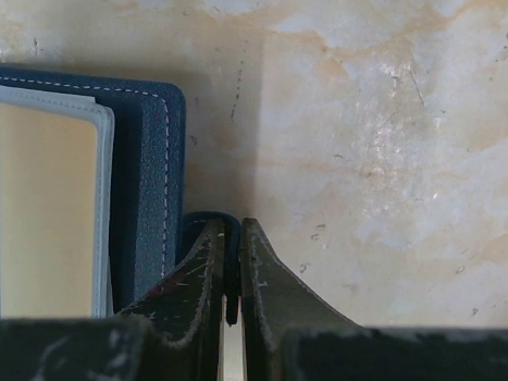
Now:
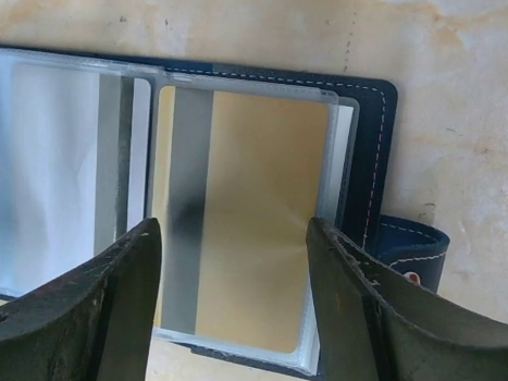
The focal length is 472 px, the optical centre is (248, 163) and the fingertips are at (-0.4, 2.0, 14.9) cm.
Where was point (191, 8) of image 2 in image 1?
[65, 27]
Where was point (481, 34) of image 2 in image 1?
[364, 66]
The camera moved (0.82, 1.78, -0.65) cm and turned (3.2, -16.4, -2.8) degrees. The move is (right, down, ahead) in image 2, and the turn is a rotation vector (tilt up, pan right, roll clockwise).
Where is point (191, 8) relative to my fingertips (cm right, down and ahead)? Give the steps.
In image 1: (65, 27)
Lens distortion: small
With the camera's turn undone = (65, 27) rotated by (-3.2, 16.4, 2.8) degrees = (215, 58)
Disparity in y = 58 - 8 = 50 px
Pixels from centre = 58 - 163 = -105 px
Depth = (focal length · move down - pixels from centre · move ahead) / disparity = (472 · 1.78 - (-105) · (-0.65)) / 50 = (840.16 - 68.25) / 50 = 771.91 / 50 = 15.4 cm
Right of the camera = (x - centre x) · depth / focal length = (191 - 248) · 15.4 / 472 = -1.9 cm
Down from the camera = (y - centre y) · depth / focal length = (8 - 163) · 15.4 / 472 = -5.1 cm
From the fingertips = (right, down, depth) - fingertips = (-1.9, -5.1, 15.4) - (-0.4, 2.0, 14.9) = (-1.5, -7.1, 0.5) cm
If I closed now, would that point be between the fingertips? no
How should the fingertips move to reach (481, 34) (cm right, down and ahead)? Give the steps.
In image 1: (364, 66)
Lens distortion: small
With the camera's turn undone = (364, 66) rotated by (-3.2, 16.4, 2.8) degrees = (525, 93)
Disparity in y = 93 - 34 = 59 px
Pixels from centre = 93 - 163 = -70 px
Depth = (focal length · move down - pixels from centre · move ahead) / disparity = (472 · 1.78 - (-70) · (-0.65)) / 59 = (840.16 - 45.5) / 59 = 794.66 / 59 = 13.5 cm
Right of the camera = (x - centre x) · depth / focal length = (481 - 248) · 13.5 / 472 = 6.7 cm
Down from the camera = (y - centre y) · depth / focal length = (34 - 163) · 13.5 / 472 = -3.7 cm
From the fingertips = (right, down, depth) - fingertips = (6.7, -3.7, 13.5) - (-0.4, 2.0, 14.9) = (7.1, -5.7, -1.4) cm
If I closed now, would that point be between the fingertips? no
